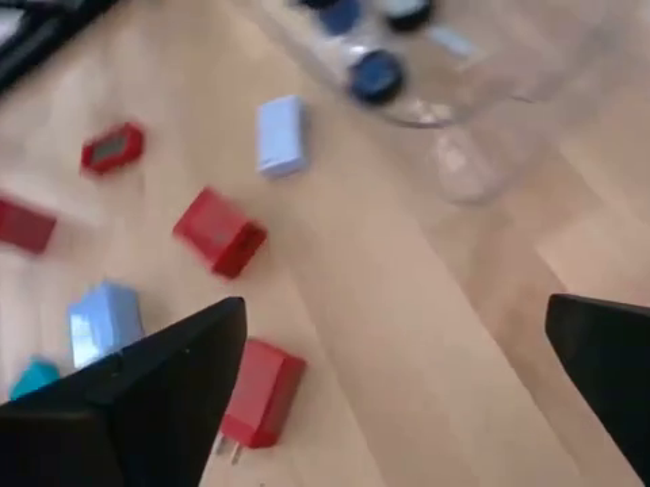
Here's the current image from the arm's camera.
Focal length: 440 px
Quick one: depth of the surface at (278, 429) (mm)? 270 millimeters
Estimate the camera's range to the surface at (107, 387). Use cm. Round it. 7 centimeters
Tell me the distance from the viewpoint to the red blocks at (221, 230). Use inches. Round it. 12 inches
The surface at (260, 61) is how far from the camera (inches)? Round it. 16 inches
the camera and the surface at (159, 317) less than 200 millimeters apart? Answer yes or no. No
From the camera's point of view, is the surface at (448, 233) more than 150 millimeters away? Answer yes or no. Yes
